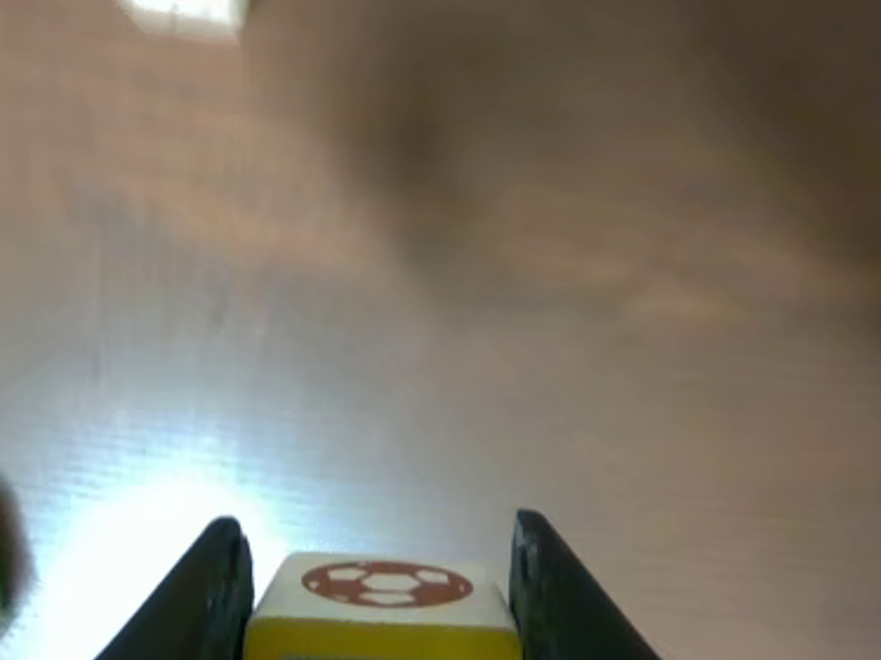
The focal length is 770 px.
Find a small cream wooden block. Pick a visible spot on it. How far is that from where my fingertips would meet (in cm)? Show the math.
Where the fingertips would meet: pixel (363, 584), depth: about 9.5 cm
Small cream wooden block: pixel (385, 651), depth: about 7.4 cm
Ahead = object depth - fingertip depth = 7.4 - 9.5 = -2.1 cm
Right of the fingertips: about 0.2 cm
Down from the fingertips: about -0.1 cm
Total distance = sqrt(ahead^2 + right^2 + down^2) = sqrt((-2.1)^2 + 0.2^2 + (-0.1)^2) = 2.1 cm
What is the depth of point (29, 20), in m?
0.211
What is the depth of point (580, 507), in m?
0.222
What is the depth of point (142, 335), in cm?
21.5
